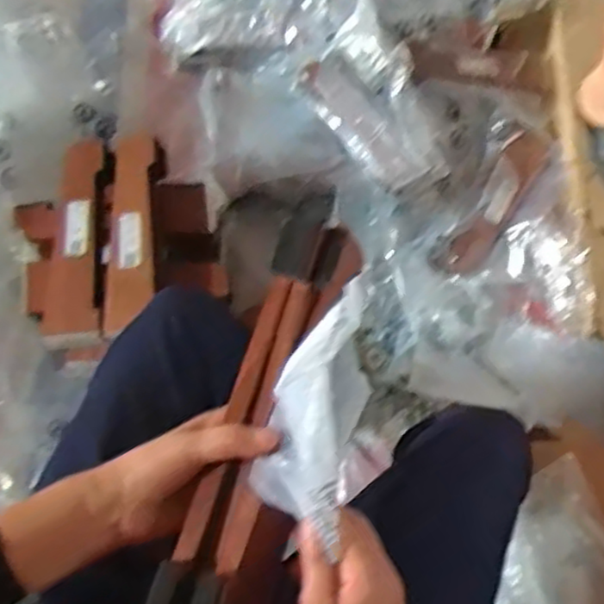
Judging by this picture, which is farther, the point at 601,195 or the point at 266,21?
the point at 266,21

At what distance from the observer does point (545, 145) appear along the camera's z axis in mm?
1146

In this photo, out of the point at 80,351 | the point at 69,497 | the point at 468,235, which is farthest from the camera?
the point at 468,235

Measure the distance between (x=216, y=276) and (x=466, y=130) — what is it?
532 millimetres

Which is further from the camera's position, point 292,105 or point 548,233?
point 292,105

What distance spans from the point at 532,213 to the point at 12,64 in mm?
851

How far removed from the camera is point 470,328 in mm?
1081

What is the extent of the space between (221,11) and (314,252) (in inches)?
33.05

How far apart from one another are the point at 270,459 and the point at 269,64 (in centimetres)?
88.3

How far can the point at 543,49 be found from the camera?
3.970 ft

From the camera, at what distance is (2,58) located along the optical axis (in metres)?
1.064

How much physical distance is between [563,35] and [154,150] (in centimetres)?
74.0

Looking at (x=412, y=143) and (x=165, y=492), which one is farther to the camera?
(x=412, y=143)

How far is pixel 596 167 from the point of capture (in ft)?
3.428

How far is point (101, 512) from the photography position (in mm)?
460

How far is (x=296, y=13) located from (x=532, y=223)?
0.533 m

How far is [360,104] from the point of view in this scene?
46.40 inches

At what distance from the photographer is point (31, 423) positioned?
1.029m

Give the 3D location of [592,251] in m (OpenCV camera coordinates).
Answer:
(0.448, -0.078, 1.049)

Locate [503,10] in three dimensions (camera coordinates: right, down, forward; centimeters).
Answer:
(34.3, -49.5, 116.0)

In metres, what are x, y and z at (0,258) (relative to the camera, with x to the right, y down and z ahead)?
(-0.442, -0.063, 1.023)

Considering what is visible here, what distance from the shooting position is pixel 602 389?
1.004 metres

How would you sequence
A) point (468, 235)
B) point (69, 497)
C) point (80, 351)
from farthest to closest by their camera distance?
point (468, 235)
point (80, 351)
point (69, 497)
